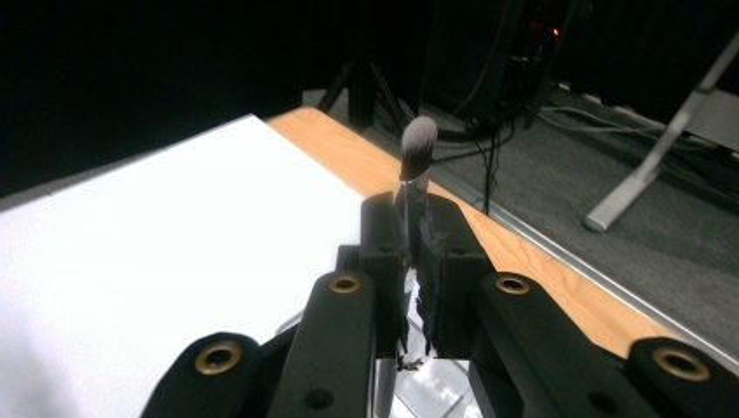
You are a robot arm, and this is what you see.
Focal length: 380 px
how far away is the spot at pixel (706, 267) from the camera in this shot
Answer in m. Its depth is about 1.178 m.
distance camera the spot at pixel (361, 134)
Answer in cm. Roughly 160.9 cm from the viewpoint.
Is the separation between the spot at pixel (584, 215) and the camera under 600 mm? no
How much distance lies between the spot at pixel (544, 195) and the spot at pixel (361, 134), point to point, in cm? My estimate is 75.9 cm.
